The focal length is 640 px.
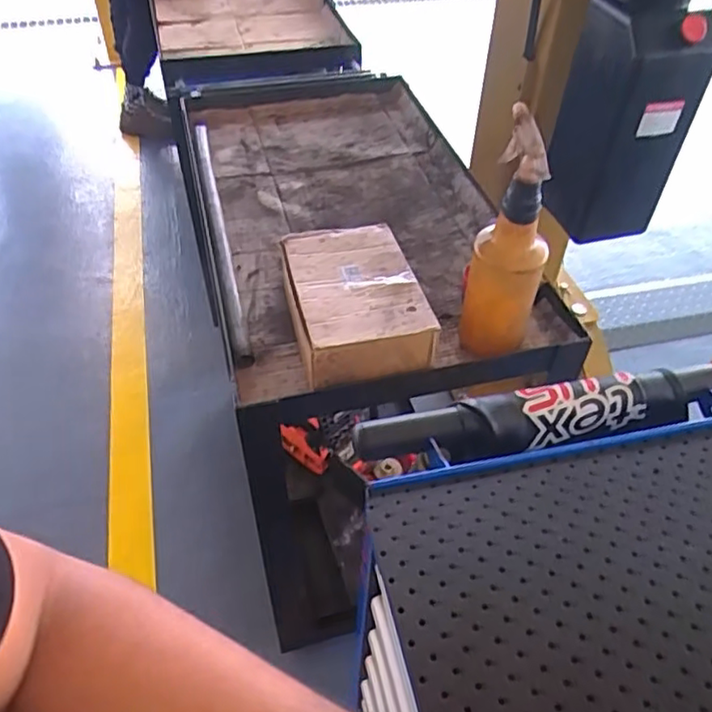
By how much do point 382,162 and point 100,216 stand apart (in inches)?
65.62

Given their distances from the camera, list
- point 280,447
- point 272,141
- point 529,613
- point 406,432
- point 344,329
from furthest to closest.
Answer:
1. point 280,447
2. point 272,141
3. point 344,329
4. point 406,432
5. point 529,613

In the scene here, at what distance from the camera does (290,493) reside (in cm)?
156.9

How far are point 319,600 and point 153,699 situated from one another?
1238 mm

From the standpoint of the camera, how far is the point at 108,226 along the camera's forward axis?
7.982 feet

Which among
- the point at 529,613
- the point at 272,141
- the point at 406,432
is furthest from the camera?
the point at 272,141

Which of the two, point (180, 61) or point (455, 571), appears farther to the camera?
point (180, 61)

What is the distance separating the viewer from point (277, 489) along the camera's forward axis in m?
1.571

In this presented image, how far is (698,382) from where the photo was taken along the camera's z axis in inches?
26.29

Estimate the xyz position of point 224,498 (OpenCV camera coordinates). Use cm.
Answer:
(-42.1, 45.7, 206.1)

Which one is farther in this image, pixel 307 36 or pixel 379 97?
pixel 307 36

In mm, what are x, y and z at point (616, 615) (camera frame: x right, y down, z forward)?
(179, 177, 441)

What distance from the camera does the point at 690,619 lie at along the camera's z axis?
44.1 cm

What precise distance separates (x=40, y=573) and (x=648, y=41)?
115.5 cm

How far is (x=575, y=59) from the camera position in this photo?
120.7 centimetres

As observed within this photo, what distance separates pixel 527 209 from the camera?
0.697 metres

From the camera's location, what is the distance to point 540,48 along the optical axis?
4.176 feet

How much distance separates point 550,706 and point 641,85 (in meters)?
0.982

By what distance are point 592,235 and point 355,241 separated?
0.618 metres

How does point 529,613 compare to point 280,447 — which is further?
point 280,447

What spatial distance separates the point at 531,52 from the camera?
4.191 ft

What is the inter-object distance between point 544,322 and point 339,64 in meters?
0.895

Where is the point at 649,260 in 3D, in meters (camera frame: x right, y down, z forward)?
(1.119, -0.363, 2.456)
